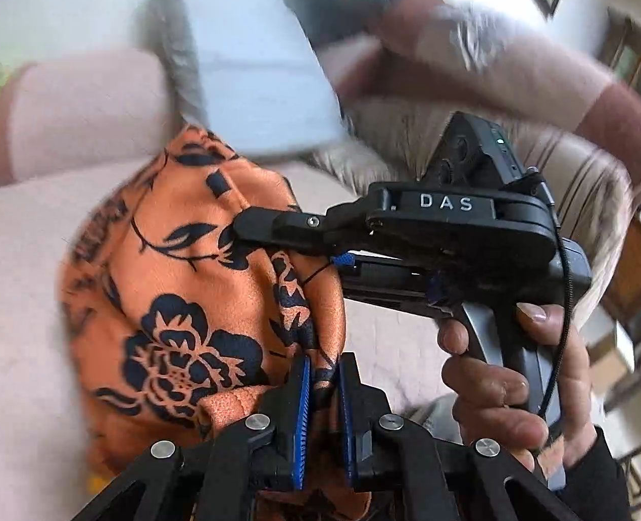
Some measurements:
how far the spot at pixel (x=140, y=56) from the spot at pixel (x=152, y=285)
[cm]
Answer:
66.5 cm
How much farther into the scene does the spot at pixel (x=54, y=257) lie than the spot at pixel (x=152, y=285)? [cm]
Answer:
19.0 cm
Is the gap between the camera and the spot at pixel (x=299, y=319) smaller than 20 cm?
Answer:
yes
The spot at pixel (x=131, y=61): more than 96 cm from the lens or not?
Answer:
no
Is the spot at pixel (x=140, y=56) less than 80 cm out from the lens?
Answer:
yes
